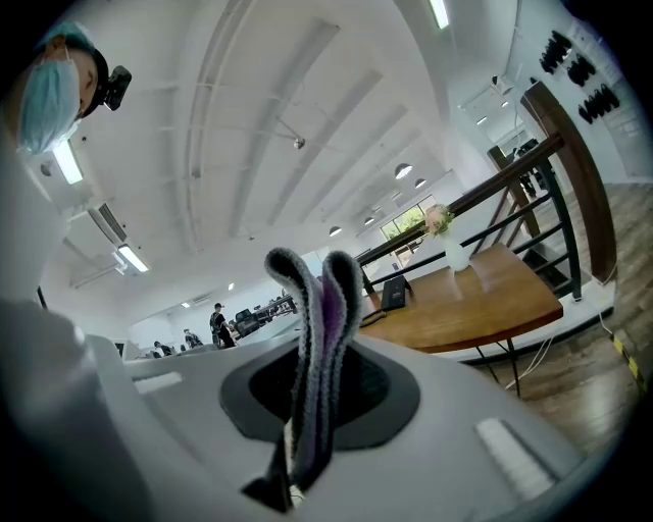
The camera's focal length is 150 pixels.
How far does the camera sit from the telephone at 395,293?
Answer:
~35.6 in
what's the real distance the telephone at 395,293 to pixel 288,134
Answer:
~156.5 in
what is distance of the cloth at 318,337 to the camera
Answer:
~3.0 in
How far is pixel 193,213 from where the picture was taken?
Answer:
~127.0 in
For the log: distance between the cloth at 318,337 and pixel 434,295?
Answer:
~35.2 in
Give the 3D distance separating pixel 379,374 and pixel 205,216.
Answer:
~208.7 in
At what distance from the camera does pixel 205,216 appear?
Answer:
~150.7 in
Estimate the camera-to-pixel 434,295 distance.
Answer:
~28.6 in
